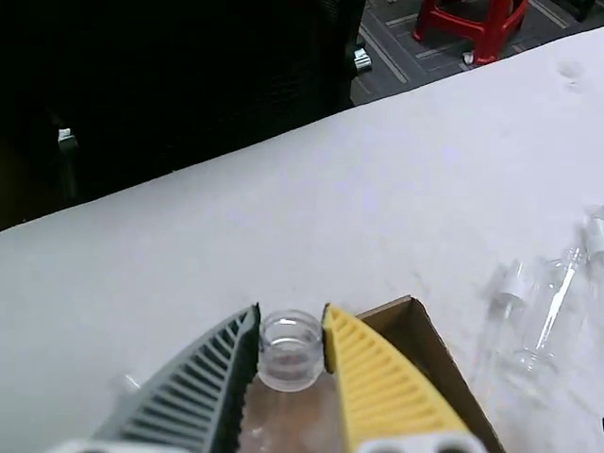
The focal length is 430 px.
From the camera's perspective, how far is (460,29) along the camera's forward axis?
5.066 feet

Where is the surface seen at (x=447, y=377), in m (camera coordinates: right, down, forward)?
(0.111, 0.114, 0.326)

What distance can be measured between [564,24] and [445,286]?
6.032ft

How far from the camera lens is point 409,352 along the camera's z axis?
358 mm

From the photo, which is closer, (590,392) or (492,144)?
(590,392)

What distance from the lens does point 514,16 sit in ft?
4.961

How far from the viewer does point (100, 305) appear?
400 mm

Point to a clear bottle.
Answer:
[287, 357]

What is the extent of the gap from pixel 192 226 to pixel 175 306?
8.6 cm

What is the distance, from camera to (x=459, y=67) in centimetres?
159.2

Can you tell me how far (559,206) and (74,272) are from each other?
483 mm

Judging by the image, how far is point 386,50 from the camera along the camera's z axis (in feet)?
5.452

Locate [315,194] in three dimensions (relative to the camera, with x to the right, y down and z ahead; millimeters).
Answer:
(14, -35, 449)

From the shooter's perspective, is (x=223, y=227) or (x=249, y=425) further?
(x=223, y=227)

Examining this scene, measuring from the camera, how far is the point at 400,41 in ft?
5.521

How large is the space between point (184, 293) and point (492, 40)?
1527mm

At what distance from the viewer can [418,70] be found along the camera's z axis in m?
1.596
